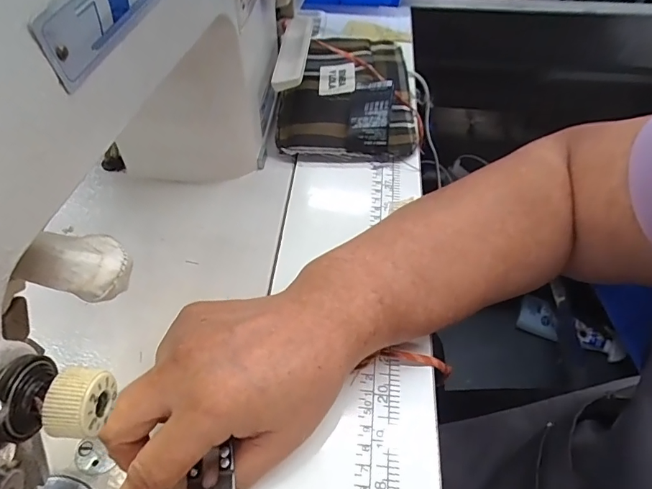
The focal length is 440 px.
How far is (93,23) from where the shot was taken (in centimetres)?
14.8

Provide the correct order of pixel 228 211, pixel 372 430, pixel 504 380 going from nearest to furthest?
pixel 372 430
pixel 228 211
pixel 504 380

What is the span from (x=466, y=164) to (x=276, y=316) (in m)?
0.875

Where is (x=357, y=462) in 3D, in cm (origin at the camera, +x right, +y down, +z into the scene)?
(1.7, 11.5, 23.3)

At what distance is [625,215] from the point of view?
266 millimetres

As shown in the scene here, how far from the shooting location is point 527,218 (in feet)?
0.921

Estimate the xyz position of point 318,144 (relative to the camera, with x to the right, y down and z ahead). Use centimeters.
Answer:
(-0.6, -8.6, 38.2)

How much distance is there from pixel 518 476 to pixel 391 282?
239 mm

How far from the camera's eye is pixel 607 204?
0.892 ft

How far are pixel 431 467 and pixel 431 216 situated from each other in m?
0.141

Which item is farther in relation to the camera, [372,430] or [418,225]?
[418,225]

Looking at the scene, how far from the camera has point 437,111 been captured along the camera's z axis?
123.6 cm

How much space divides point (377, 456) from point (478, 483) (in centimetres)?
19.3

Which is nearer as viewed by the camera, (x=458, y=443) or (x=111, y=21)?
(x=111, y=21)

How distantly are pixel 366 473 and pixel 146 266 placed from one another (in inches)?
7.83

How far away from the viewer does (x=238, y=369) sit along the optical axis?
198 mm

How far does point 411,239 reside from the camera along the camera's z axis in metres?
0.263

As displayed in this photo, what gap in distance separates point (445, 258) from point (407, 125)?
0.199 m

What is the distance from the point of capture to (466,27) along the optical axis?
0.732 m

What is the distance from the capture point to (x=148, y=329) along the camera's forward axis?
281 mm

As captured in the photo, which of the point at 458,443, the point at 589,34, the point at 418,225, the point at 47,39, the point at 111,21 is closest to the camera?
the point at 47,39

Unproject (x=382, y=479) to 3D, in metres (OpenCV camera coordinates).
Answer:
(0.029, 0.121, 0.228)

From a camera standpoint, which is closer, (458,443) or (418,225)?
(418,225)
